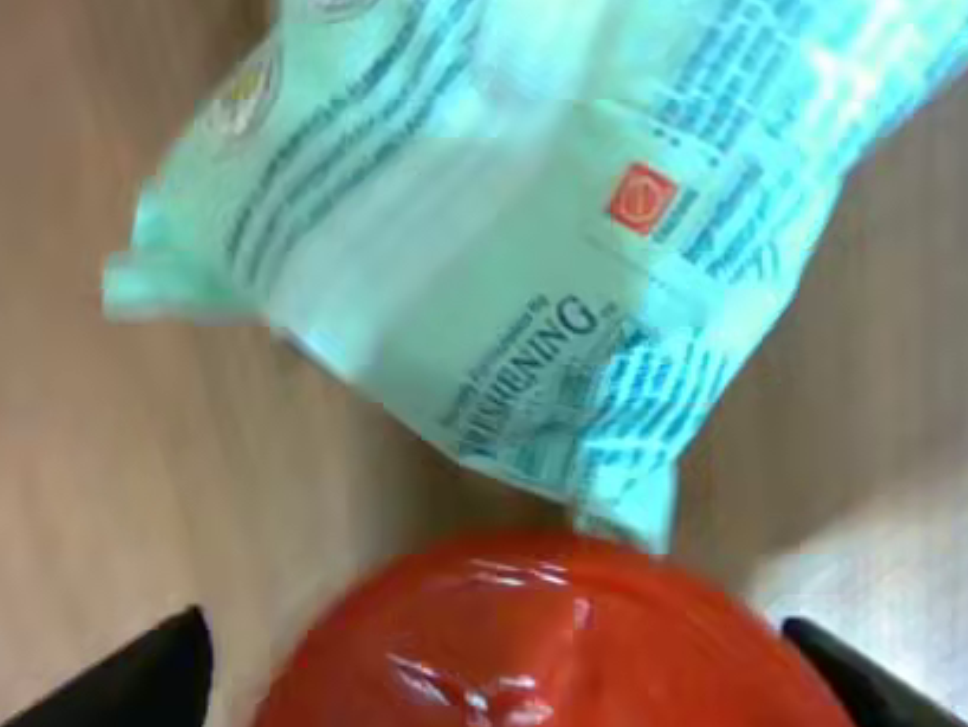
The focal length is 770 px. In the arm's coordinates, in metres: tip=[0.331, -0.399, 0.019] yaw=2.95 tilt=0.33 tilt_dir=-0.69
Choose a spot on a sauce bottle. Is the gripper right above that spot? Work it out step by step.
Sauce bottle: pixel (533, 683)
Where the gripper would land: (488, 653)
Error right in the picture ~ 0.009 m
Error up in the picture ~ 0.008 m, ignoring height (the point only appears below the landing spot because of the viewpoint)
Picture right, in the arm's axes = (cos(yaw), sin(yaw)) = (cos(2.95), sin(2.95)) = (-0.982, 0.190)
Picture up, in the arm's axes = (-sin(yaw), cos(yaw)) = (-0.190, -0.982)
Move = error right * picture right + error up * picture up = 0.009 * (-0.982, 0.190) + 0.008 * (-0.190, -0.982) = (-0.010, -0.006) m
Target = tip + move = (0.331, -0.399) + (-0.010, -0.006) = (0.321, -0.405) m
Distance to move = sqrt((-0.010)**2 + (-0.006)**2) = 0.012 m
Lined up (within 0.02 m)? 0.012 < 0.02, so yes
